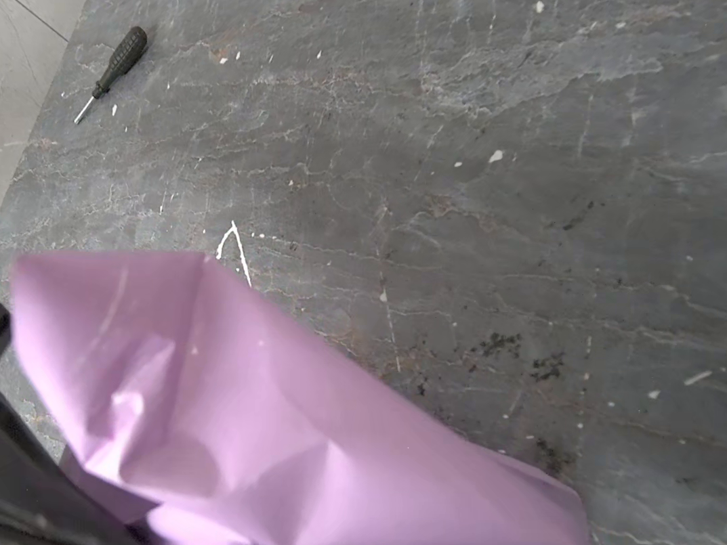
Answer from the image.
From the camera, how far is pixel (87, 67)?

43.1 cm.

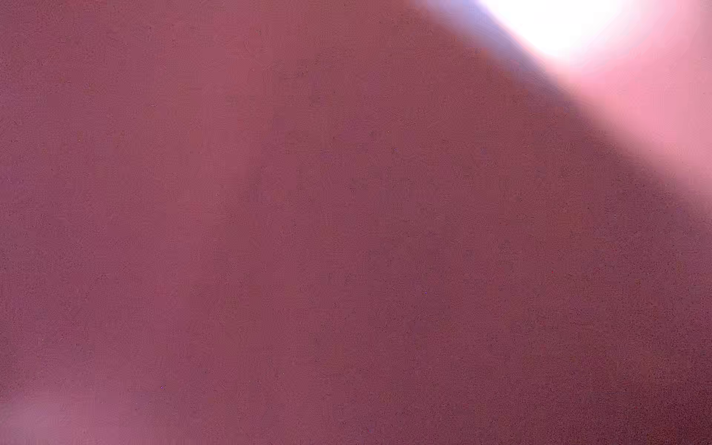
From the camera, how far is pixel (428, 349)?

4.6 cm.

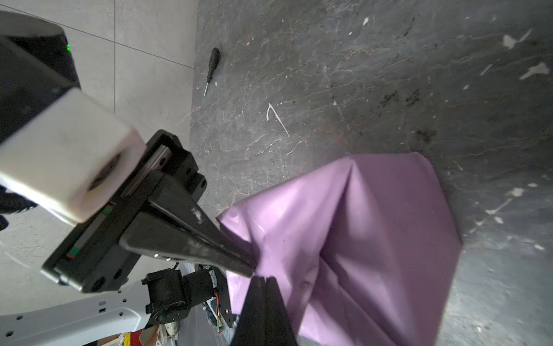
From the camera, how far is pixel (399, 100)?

19.0 cm.

